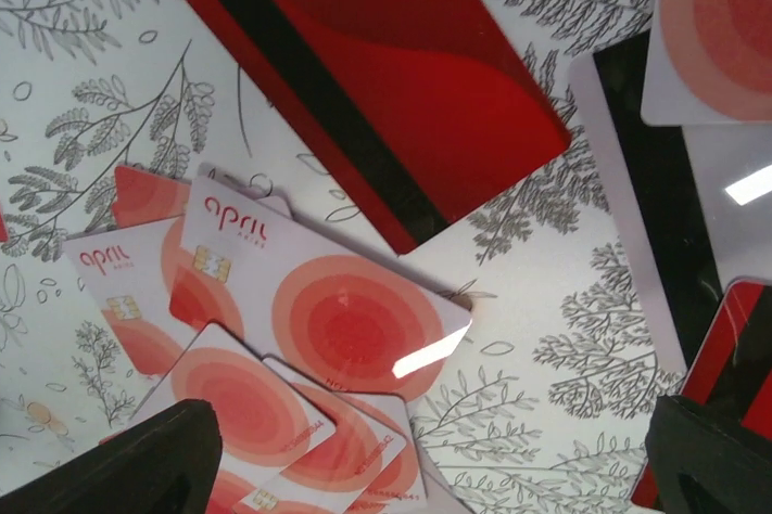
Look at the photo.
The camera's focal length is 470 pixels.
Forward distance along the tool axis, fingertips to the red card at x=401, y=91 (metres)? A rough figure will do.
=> About 0.04 metres.
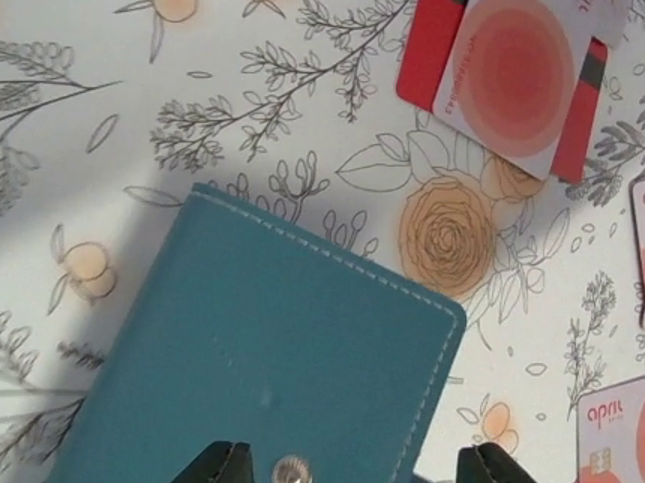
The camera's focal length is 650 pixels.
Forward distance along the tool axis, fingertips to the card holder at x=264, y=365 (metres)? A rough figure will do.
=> About 0.05 metres.
